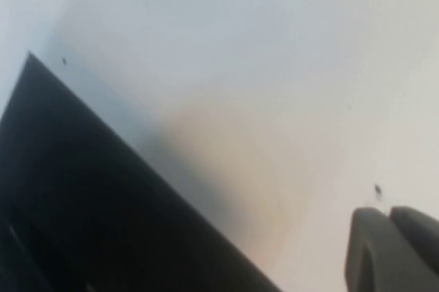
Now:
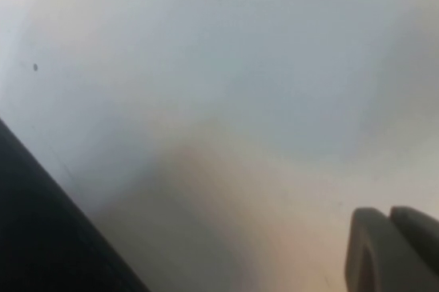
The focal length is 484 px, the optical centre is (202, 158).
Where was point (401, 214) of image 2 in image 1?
on the gripper
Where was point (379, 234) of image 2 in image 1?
on the gripper
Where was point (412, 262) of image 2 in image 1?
on the gripper
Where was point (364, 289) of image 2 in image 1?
on the gripper
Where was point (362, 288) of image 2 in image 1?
on the gripper
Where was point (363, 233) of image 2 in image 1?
on the gripper
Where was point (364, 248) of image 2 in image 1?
on the gripper
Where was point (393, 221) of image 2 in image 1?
on the gripper
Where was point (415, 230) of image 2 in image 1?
on the gripper
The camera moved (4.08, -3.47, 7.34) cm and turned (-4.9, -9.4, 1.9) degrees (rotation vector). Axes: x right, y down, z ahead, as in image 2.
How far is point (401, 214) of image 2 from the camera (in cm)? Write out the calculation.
Match in image 1: it moves with the camera, so can't triangulate
Depth by eye: about 11.3 cm
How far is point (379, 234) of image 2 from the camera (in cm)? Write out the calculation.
Match in image 1: it moves with the camera, so can't triangulate
Depth by eye: about 10.0 cm
